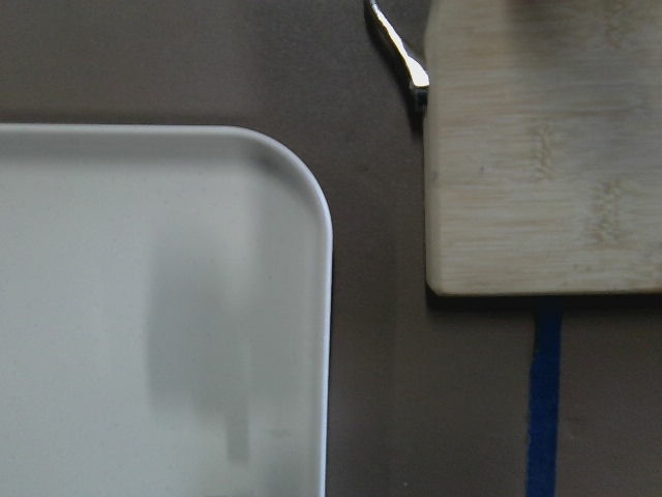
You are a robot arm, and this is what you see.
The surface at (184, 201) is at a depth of 16.4 cm.
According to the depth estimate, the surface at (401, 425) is 16.7 cm from the camera.
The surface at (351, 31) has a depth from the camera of 15.7 cm.
